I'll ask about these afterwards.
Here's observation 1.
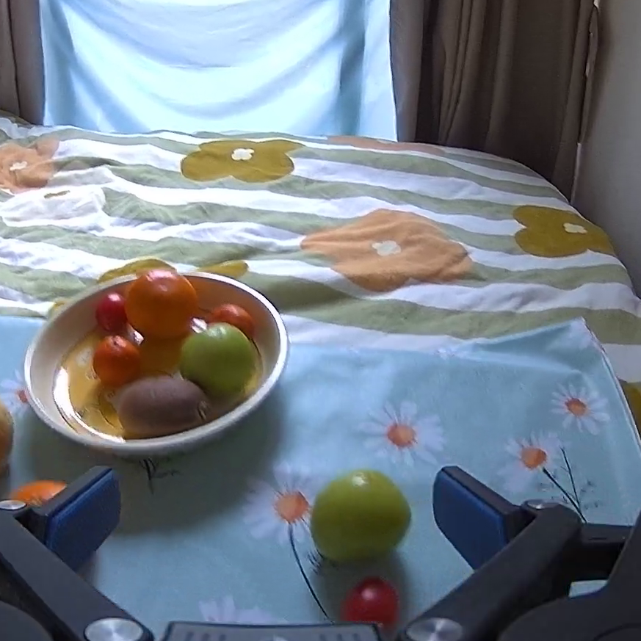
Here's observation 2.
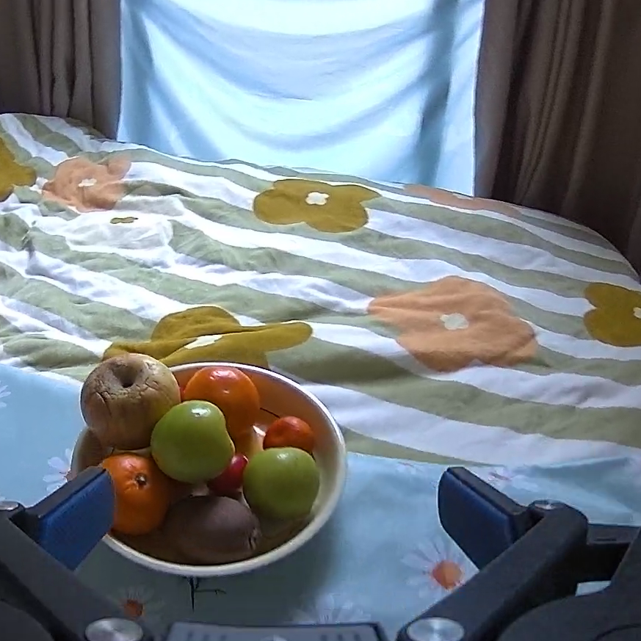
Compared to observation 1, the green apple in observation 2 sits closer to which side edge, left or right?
left
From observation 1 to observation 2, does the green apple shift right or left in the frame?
left
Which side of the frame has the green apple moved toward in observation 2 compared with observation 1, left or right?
left
